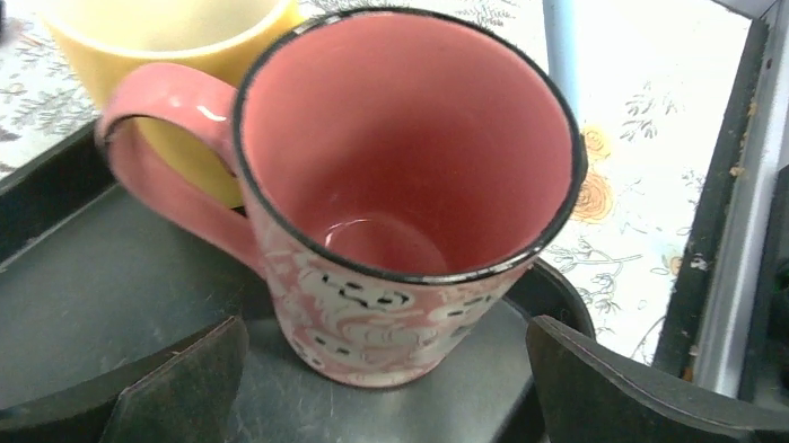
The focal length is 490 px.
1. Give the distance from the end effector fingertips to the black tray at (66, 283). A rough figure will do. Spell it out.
one hundred fifty-two millimetres
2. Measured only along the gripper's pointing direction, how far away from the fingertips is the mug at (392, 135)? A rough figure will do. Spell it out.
sixty-two millimetres
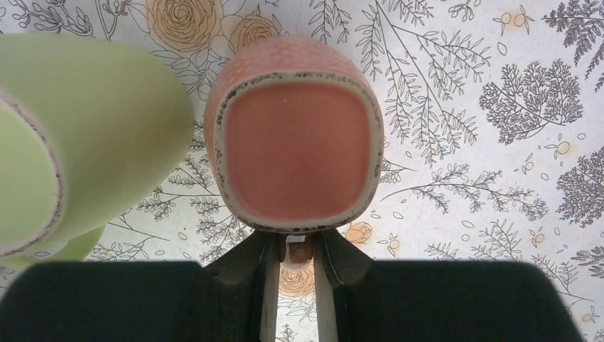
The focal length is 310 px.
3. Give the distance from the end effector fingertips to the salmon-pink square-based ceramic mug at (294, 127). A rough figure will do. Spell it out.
seventy-one millimetres
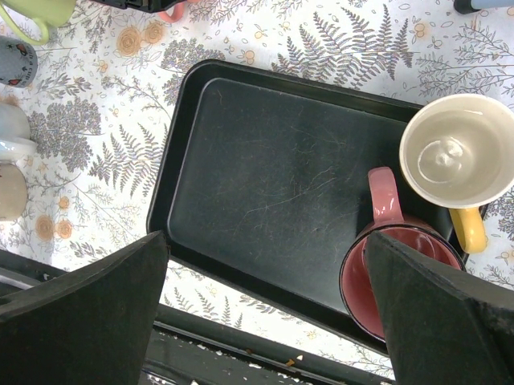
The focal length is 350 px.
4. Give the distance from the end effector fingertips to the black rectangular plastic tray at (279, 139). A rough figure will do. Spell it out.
two hundred fifty-eight millimetres
